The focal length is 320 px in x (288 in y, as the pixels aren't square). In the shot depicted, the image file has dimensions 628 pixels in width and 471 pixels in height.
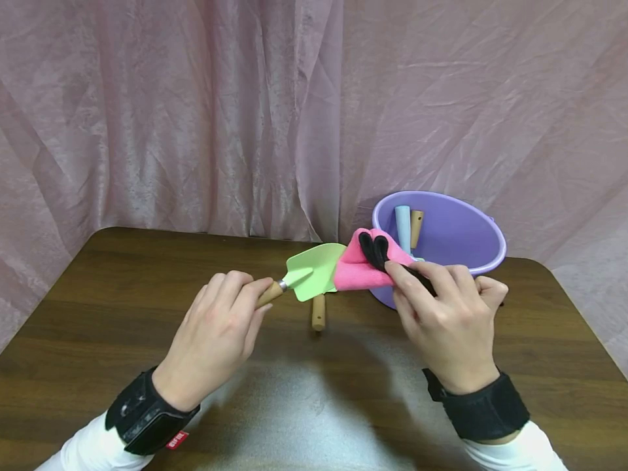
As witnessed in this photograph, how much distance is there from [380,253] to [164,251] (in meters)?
0.480

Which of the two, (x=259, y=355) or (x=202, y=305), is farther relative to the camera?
(x=259, y=355)

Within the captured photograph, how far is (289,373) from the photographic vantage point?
0.489 m

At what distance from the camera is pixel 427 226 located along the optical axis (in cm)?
61.8

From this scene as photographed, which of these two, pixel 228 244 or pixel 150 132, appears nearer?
pixel 150 132

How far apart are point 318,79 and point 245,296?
1.052ft

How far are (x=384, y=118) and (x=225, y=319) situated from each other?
38.5 cm

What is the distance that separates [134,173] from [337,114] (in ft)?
1.187

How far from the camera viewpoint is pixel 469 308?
0.311 m

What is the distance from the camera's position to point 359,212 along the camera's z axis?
63.5 cm

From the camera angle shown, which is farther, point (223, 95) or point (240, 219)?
point (240, 219)

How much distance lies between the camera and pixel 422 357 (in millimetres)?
329

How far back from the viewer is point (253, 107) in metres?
0.476

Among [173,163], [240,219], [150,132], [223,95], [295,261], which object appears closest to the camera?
[295,261]

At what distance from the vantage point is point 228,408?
1.455 ft

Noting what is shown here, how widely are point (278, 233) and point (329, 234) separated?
111mm

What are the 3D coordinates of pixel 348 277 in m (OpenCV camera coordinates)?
(0.041, 0.056, 0.382)

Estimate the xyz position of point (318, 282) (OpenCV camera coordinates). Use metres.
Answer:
(0.005, 0.067, 0.407)

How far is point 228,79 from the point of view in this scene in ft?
1.398

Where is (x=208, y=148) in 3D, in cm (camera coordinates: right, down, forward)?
(-18.6, -16.9, 54.4)

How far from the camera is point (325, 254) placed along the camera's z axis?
40.9cm

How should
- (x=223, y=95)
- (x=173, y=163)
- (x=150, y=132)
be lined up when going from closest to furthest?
1. (x=223, y=95)
2. (x=150, y=132)
3. (x=173, y=163)

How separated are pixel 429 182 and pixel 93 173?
61.4cm
